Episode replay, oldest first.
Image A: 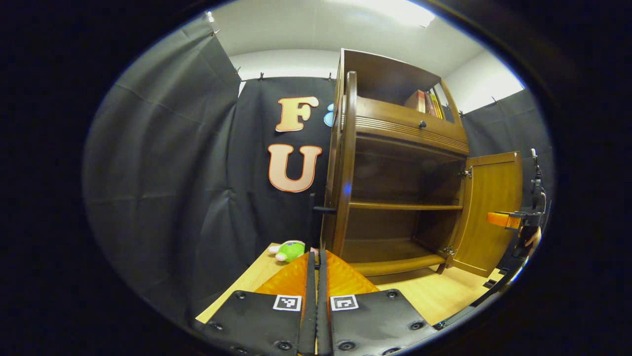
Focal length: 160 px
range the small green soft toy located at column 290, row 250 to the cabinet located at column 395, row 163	69.7 cm
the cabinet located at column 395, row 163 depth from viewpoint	74.0 cm
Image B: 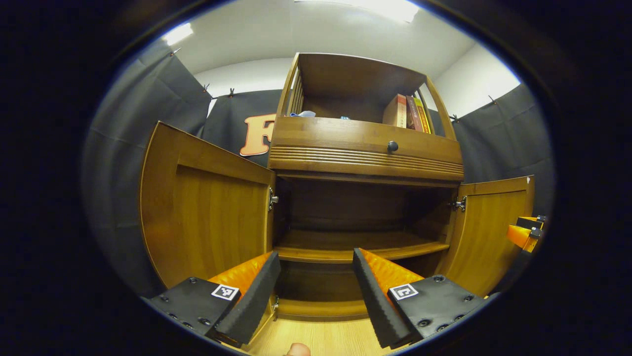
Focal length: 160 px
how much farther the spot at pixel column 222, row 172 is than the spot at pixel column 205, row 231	3.3 cm
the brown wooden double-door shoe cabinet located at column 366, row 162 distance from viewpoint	33.8 cm
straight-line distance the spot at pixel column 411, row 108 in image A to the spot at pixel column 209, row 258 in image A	145.3 cm
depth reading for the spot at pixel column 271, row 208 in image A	95.1 cm
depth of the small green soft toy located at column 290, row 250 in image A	61.8 cm
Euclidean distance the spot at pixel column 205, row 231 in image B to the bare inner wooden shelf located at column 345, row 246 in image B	40.4 cm
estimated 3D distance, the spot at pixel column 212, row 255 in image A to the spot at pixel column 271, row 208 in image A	50.9 cm
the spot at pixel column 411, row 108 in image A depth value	67.5 cm
